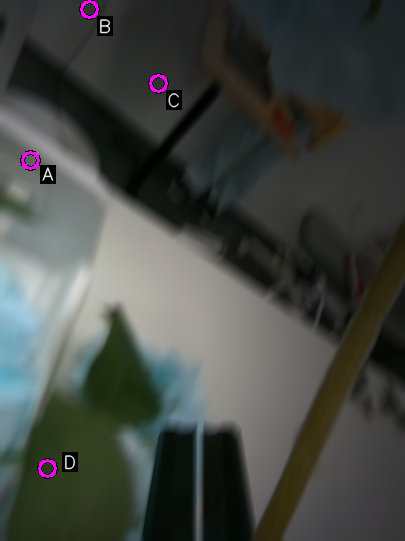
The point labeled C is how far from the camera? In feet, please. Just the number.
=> 5.6
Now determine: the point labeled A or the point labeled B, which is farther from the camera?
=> point labeled B
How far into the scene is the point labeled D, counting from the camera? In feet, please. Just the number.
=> 0.6
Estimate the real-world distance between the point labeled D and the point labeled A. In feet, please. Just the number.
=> 0.7
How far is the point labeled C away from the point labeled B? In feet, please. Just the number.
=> 1.4
